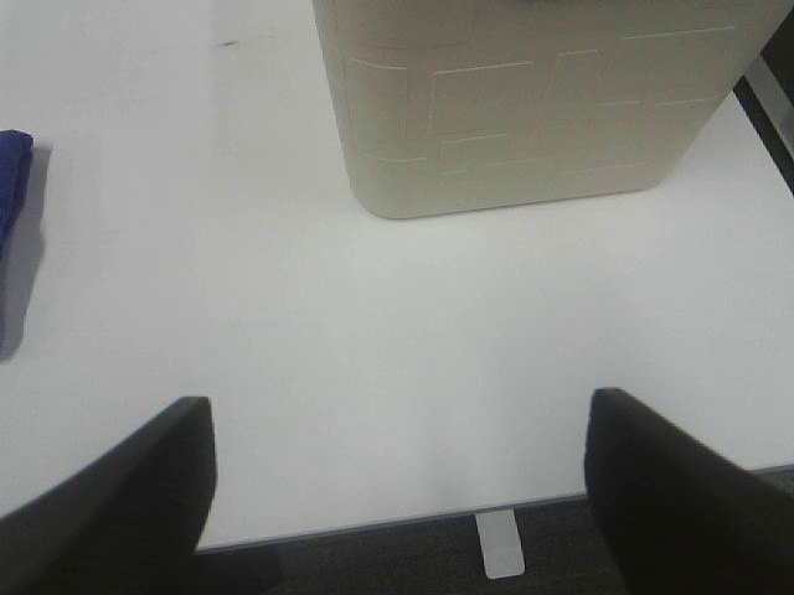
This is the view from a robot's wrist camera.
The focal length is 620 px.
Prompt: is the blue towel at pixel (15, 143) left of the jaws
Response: yes

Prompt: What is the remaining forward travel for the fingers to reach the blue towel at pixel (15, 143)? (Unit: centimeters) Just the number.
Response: 29.6

